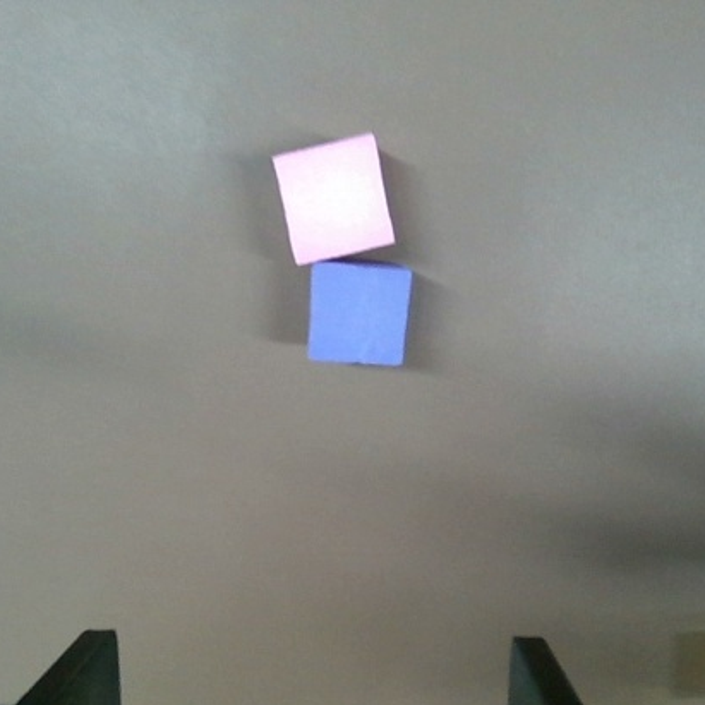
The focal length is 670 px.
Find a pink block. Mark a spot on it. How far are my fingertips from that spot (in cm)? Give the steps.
Where the fingertips would meet: pixel (315, 670), depth: about 16.4 cm
Pink block: pixel (330, 180), depth: about 38.1 cm
Forward = object depth - fingertip depth = 38.1 - 16.4 = 21.7 cm
Right of the fingertips: about -0.5 cm
Down from the fingertips: about -19.9 cm
Straight-line distance = sqrt(forward^2 + right^2 + down^2) = sqrt(21.7^2 + (-0.5)^2 + (-19.9)^2) = 29.4 cm
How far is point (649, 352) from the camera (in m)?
0.471
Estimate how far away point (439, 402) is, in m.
0.481
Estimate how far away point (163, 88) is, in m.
0.421
